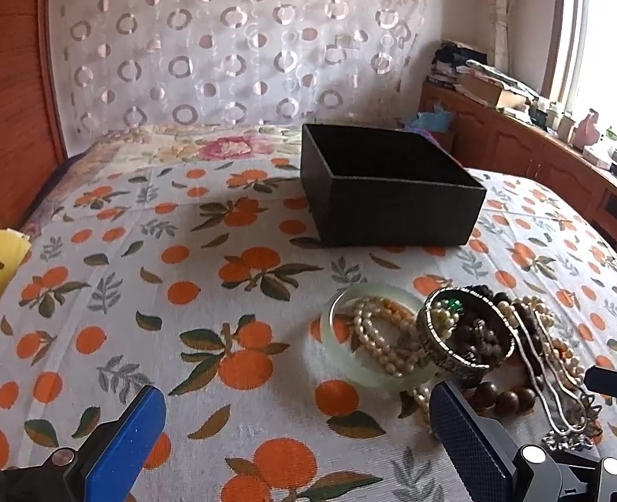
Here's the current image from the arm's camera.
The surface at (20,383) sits 0.13 m from the camera.
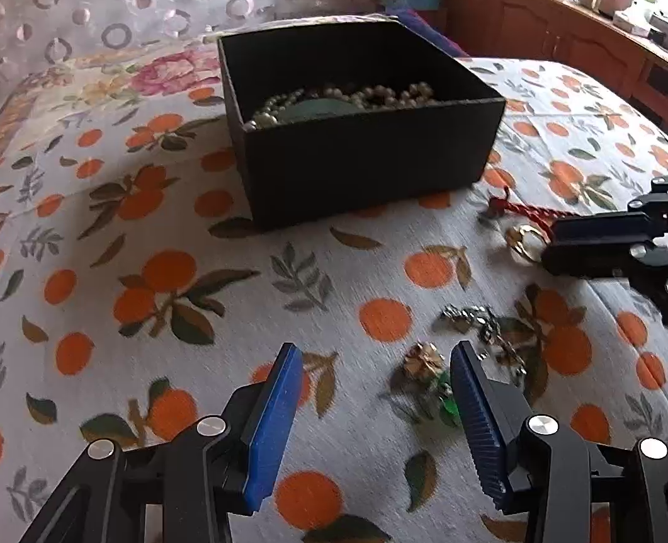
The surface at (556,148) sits 0.24 m from the camera.
